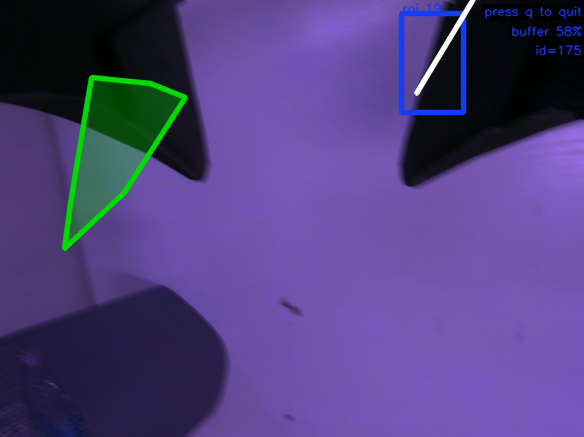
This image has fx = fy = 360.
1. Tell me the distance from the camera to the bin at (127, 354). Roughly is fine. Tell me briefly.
45 cm from the camera.
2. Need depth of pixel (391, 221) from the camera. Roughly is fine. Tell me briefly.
Roughly 33 cm.
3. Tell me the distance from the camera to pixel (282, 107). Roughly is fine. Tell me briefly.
Looks like 38 cm.
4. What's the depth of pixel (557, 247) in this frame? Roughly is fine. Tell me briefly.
I'd say 26 cm.
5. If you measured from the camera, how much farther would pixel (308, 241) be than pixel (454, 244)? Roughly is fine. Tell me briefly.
My estimate is 9 cm.
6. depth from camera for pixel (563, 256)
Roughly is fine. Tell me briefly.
Around 26 cm.
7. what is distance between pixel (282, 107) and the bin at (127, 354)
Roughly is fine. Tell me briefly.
They're about 36 cm apart.
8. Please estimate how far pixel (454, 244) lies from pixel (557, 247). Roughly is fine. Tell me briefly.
The distance is about 7 cm.
